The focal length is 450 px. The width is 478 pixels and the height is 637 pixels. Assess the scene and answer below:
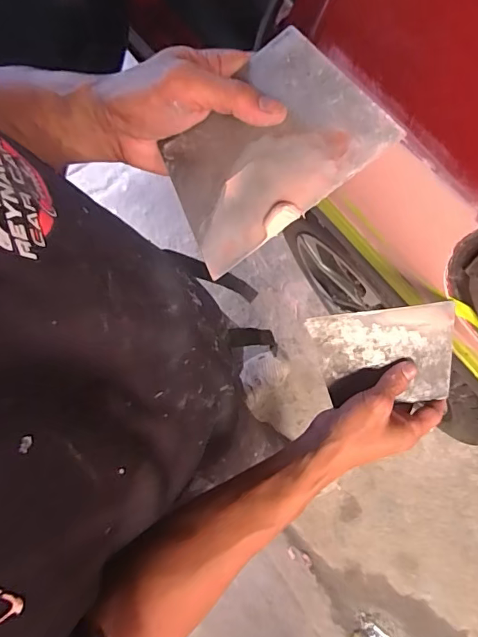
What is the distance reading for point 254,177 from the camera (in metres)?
0.281

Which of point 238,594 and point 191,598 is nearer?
point 191,598

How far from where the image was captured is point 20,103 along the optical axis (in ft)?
1.074

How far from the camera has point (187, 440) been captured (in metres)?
0.388

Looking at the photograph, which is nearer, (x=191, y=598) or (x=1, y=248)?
(x=1, y=248)

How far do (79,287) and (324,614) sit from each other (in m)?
1.248

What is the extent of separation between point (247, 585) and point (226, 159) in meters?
1.239

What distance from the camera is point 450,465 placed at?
3.944 feet

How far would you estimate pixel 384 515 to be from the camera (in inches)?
48.03

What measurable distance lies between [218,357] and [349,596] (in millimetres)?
1093

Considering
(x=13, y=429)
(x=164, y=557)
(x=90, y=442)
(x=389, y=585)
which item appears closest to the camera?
(x=13, y=429)

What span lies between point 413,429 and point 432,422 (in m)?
0.024

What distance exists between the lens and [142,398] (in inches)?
12.90

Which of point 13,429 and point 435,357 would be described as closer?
point 13,429

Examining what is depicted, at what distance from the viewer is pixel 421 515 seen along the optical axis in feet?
3.917

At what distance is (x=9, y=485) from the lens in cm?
22.3

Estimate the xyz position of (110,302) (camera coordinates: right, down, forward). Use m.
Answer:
(-0.071, -0.011, 0.303)

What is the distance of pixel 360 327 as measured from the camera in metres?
0.424

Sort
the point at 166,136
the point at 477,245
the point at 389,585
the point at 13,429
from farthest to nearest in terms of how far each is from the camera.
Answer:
the point at 389,585 > the point at 477,245 > the point at 166,136 > the point at 13,429

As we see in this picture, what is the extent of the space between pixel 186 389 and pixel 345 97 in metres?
0.238

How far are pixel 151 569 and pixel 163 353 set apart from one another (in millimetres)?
172

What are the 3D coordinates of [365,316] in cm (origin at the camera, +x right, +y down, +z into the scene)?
(12.8, -0.2, 42.2)

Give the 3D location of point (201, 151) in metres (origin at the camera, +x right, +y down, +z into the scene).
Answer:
(-0.018, -0.107, 0.299)
